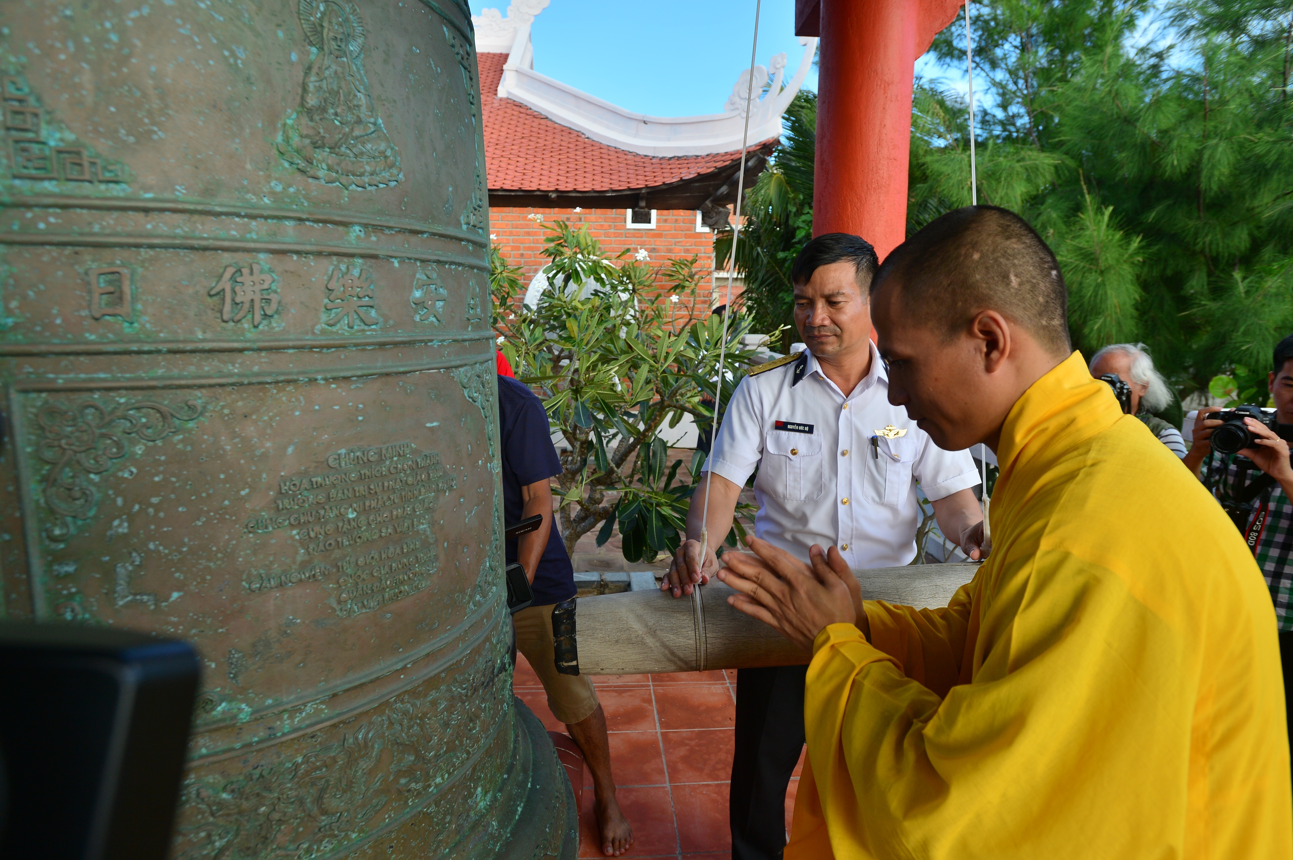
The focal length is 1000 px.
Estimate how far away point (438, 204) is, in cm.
170.0
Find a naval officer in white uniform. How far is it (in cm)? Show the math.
Position in the image: (817, 496)
Edge pixels: (750, 858), (864, 243)
Span in pixels = √((864 − 750)² + (858 − 243)²) = 625 px
Real span ≈ 168.5 cm
Depth = focal length × real span / span in pixels = 1000 × 168.5 / 625 = 269.6 cm
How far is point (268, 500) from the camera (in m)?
1.54
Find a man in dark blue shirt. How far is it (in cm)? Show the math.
Position in the image: (548, 593)
Edge pixels: (502, 376), (607, 852)
Span in pixels = √((607 − 502)² + (852 − 376)²) = 487 px
Real span ≈ 141.7 cm
Depth = focal length × real span / span in pixels = 1000 × 141.7 / 487 = 291.0 cm
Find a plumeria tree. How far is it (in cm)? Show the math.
Position in the image: (621, 384)
Edge pixels: (582, 226), (647, 559)
Span in pixels = √((647 − 582)² + (559 − 226)²) = 339 px
Real span ≈ 138.7 cm
Depth = focal length × real span / span in pixels = 1000 × 138.7 / 339 = 409.1 cm
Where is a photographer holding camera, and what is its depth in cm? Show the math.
Position in the image: (1138, 389)
Edge pixels: (1108, 346), (1185, 455)
Span in pixels = √((1185 − 1108)² + (455 − 346)²) = 133 px
Real span ≈ 49.1 cm
Depth = focal length × real span / span in pixels = 1000 × 49.1 / 133 = 369.2 cm
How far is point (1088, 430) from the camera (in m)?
1.64
